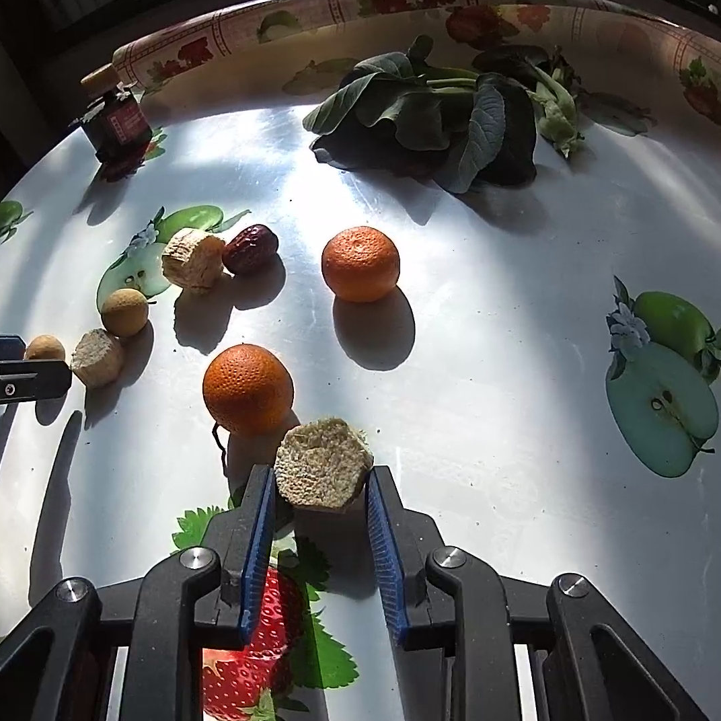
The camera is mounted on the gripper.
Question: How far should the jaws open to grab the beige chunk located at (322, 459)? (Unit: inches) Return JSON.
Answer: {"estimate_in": 1.1}

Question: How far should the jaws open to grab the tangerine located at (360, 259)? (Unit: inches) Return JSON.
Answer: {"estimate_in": 1.2}

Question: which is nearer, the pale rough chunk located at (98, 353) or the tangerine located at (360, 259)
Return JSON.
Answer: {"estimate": "tangerine"}

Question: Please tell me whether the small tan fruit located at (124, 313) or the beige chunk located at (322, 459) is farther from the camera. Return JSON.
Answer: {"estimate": "small tan fruit"}

